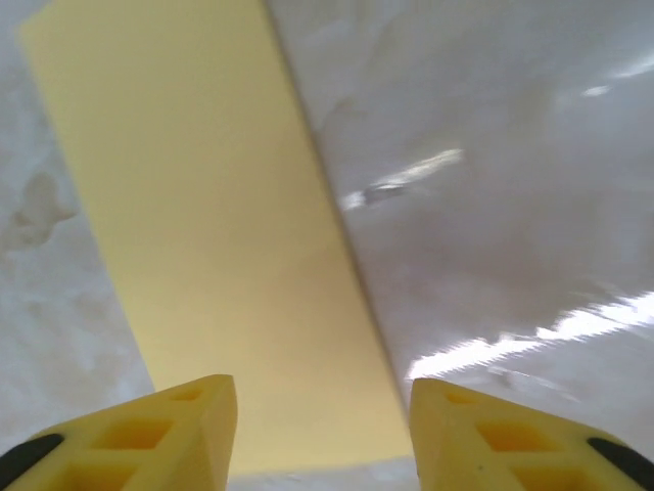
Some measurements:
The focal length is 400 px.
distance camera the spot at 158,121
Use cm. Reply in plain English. About 14.7 cm.
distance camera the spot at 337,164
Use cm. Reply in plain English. About 12.6 cm.
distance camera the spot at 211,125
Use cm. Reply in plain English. About 13.9 cm.
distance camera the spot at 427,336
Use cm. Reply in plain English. About 13.0 cm.
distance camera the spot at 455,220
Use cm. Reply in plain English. About 11.7 cm.
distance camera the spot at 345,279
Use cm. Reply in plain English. About 13.5 cm.
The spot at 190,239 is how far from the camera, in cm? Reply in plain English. About 15.6 cm from the camera.
